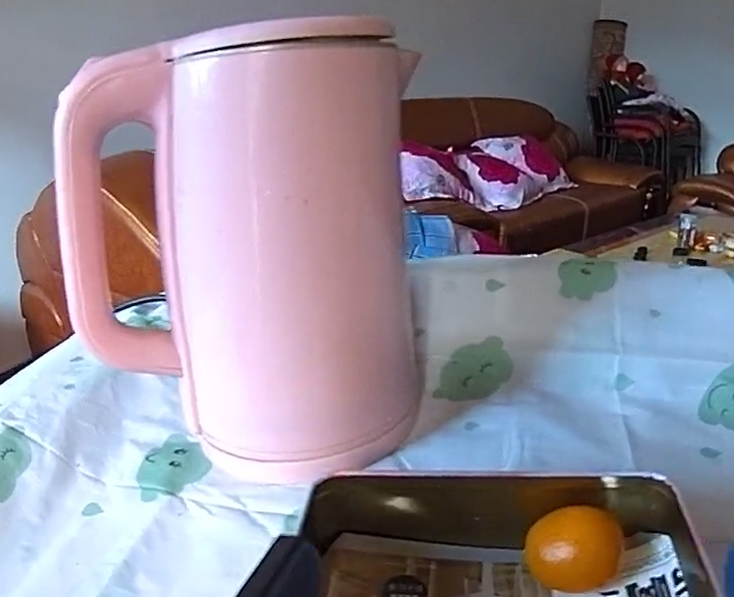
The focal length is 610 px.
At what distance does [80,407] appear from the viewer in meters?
0.36

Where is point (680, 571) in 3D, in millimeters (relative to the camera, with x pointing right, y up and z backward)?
(120, -107, -199)

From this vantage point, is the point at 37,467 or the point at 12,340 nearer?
the point at 37,467

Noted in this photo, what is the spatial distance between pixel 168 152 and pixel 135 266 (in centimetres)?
101.2

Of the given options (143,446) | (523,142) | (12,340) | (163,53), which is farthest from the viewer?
(523,142)

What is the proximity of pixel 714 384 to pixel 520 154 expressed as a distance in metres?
2.77

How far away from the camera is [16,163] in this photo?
194.7 centimetres

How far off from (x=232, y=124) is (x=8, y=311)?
2.19 m

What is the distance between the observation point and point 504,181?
268.6 centimetres

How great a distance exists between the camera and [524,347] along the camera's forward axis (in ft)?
1.31

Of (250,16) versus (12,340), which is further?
(250,16)

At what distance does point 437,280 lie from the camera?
44.4 cm

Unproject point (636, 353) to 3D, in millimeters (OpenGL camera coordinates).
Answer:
(180, -35, -380)

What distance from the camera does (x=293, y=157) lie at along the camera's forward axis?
275mm

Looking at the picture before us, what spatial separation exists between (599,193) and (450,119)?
0.87 m

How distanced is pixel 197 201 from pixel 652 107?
4.07 m

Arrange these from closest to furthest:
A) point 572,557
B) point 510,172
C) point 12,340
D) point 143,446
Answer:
point 572,557
point 143,446
point 12,340
point 510,172

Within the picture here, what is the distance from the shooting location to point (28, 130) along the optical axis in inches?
76.77

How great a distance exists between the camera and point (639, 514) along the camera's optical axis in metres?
0.22

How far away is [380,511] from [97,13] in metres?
2.39

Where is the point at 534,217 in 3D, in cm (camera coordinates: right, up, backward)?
(69.9, 35.2, -251.8)

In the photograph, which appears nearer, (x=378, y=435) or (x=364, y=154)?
(x=364, y=154)

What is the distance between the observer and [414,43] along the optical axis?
3.10m
